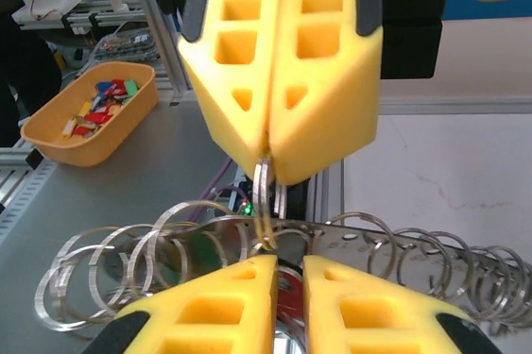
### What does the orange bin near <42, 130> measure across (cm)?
Something like 24.9 cm.

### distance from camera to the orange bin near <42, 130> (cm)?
67.2 cm, roughly.

